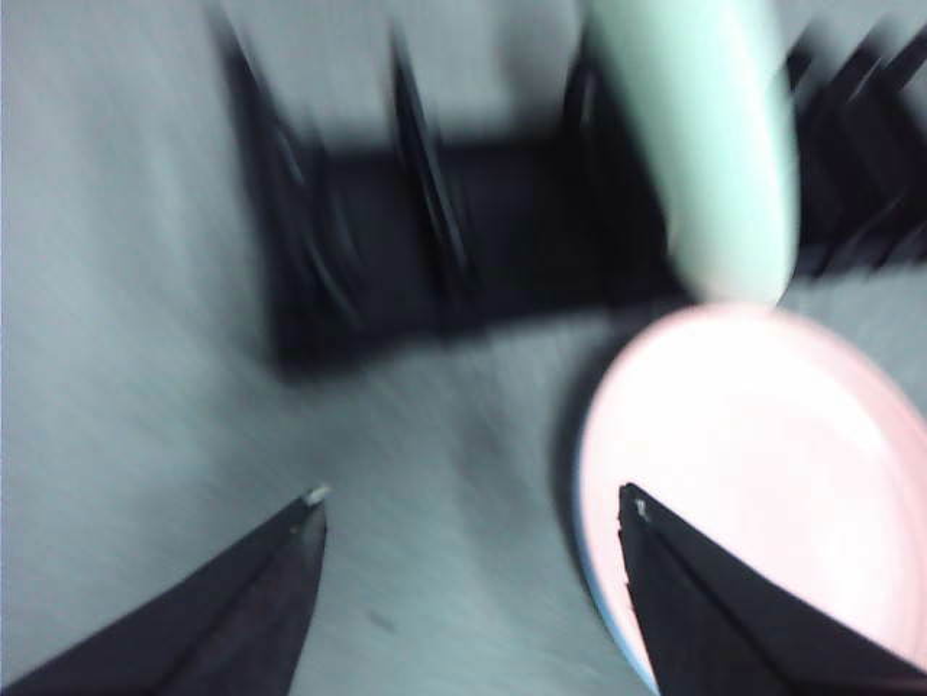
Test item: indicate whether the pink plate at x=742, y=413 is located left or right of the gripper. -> right
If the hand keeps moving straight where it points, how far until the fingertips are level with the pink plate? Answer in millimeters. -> 200
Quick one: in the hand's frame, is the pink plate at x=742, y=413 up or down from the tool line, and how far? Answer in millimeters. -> down by 79
